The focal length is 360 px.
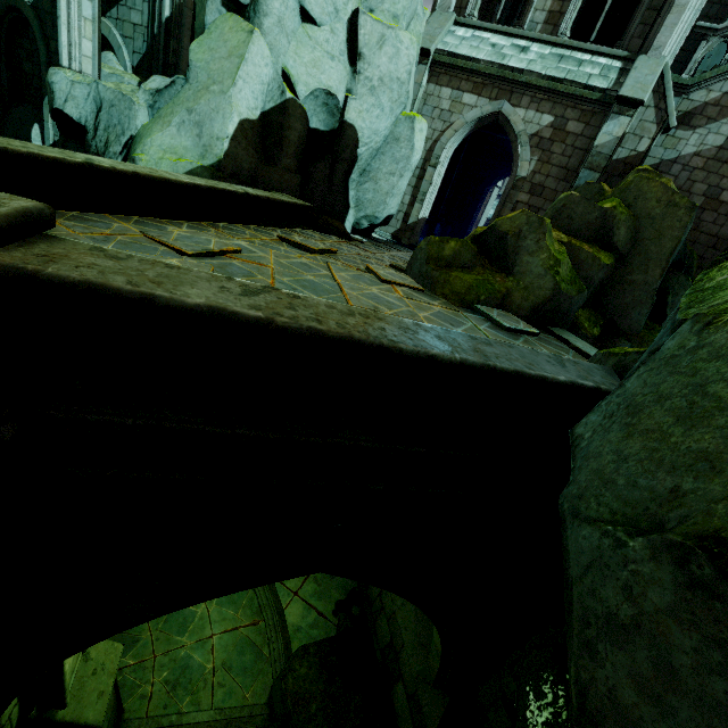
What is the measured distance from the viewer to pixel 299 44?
30.7 ft

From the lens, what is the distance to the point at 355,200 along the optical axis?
40.0ft

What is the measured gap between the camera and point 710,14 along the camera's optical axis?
40.7 feet

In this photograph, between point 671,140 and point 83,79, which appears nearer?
point 83,79

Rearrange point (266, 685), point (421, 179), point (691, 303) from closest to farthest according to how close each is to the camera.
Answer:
point (691, 303)
point (266, 685)
point (421, 179)

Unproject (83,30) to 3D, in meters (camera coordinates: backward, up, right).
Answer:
(-9.80, 8.99, -7.55)

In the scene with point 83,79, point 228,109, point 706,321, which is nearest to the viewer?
point 706,321

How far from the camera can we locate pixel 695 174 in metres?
11.8

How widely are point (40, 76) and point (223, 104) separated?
13.8 metres

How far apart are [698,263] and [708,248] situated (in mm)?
497

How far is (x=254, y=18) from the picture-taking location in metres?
8.64

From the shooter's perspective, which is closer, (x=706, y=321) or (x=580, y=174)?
(x=706, y=321)

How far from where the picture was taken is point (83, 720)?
15.7 ft

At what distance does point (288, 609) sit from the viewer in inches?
342

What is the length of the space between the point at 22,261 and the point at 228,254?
3.94 meters

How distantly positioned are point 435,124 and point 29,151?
41.6ft

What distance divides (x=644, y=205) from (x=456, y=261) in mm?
5475

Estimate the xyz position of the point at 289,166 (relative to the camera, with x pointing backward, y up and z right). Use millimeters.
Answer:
(-10195, 5528, -2087)

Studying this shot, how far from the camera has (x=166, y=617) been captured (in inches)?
315

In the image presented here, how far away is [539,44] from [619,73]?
2.70 m

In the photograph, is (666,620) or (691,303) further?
(691,303)

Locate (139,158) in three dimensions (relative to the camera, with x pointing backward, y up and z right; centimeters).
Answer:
(-902, 509, -557)

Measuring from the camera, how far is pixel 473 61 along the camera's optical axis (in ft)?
39.9
